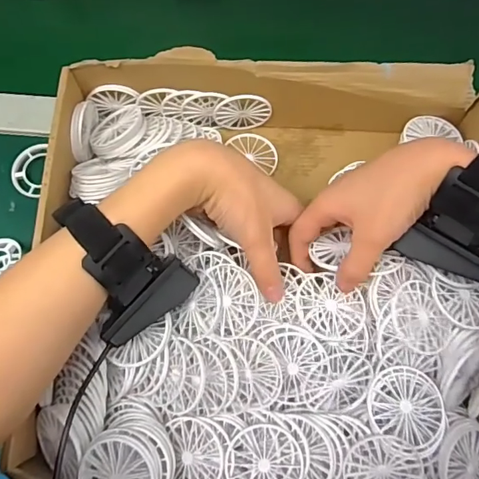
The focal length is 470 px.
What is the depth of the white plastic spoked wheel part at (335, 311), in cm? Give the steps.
Edges: (296, 308), (366, 308)
True size ≈ 5.0 cm
Apparent size = 366 - 296 = 70 px
Distance = focal length × true size / apparent size = 470 × 5.0 / 70 = 33.6 cm
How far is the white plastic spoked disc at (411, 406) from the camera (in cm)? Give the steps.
Edges: (369, 387), (446, 429)
True size ≈ 5.9 cm
Apparent size = √((446 - 369)² + (429 - 387)²) = 88 px
Distance = focal length × true size / apparent size = 470 × 5.9 / 88 = 31.5 cm
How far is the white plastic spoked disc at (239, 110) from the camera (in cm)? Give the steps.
Edges: (213, 115), (272, 109)
True size ≈ 5.3 cm
Apparent size = √((272 - 213)² + (115 - 109)²) = 59 px
Distance = focal length × true size / apparent size = 470 × 5.3 / 59 = 42.2 cm
